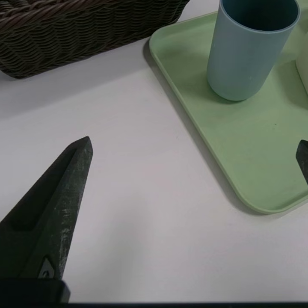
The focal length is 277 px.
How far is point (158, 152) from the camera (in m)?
0.291
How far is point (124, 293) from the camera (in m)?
0.230
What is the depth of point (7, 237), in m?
0.070
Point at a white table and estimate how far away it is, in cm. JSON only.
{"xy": [138, 213], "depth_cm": 26.1}
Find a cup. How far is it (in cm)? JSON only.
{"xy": [247, 51], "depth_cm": 24.7}
